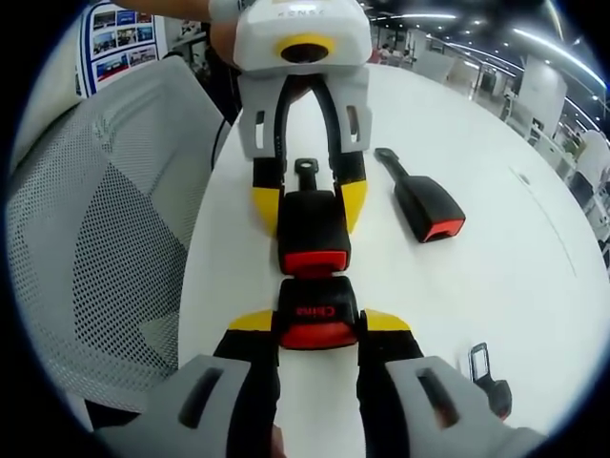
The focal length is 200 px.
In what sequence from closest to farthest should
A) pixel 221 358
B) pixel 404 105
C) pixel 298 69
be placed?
1. pixel 221 358
2. pixel 298 69
3. pixel 404 105

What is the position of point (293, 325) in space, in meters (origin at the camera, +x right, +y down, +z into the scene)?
(-0.010, 0.055, 0.106)

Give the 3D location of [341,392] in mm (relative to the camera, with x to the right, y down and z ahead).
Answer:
(20, 104, 97)

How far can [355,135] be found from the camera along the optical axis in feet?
0.44

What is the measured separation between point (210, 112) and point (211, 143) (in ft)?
0.23

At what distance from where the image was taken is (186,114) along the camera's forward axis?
0.23m

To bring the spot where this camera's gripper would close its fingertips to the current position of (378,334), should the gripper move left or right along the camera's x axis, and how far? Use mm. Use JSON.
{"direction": "right", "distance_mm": 28}

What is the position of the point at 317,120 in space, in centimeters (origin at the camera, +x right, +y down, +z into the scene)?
(1.3, -19.6, 32.8)

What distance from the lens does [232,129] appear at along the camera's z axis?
31.9cm

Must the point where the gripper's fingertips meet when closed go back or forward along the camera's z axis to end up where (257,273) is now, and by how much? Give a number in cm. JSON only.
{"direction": "forward", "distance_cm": 2.7}

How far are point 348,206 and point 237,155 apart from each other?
0.626 ft

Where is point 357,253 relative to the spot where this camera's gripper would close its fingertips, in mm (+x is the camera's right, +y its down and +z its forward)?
(35, -42, 39)

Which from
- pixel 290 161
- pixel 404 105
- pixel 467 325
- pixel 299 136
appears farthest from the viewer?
pixel 404 105

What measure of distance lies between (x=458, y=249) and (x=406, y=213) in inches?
2.75

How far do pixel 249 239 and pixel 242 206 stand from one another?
44mm

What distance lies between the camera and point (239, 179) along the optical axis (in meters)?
0.23

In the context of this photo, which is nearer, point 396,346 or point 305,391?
point 396,346

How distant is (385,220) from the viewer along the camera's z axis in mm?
187

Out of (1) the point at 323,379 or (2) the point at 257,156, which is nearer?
(1) the point at 323,379

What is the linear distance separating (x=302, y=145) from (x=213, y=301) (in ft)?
0.75

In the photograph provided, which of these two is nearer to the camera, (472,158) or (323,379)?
(323,379)

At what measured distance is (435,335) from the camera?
4.59 inches

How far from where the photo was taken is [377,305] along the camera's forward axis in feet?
0.45

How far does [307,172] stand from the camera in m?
0.22

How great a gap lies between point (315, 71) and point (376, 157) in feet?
0.58

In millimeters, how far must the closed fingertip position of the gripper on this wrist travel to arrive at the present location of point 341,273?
43

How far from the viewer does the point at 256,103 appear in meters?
0.11
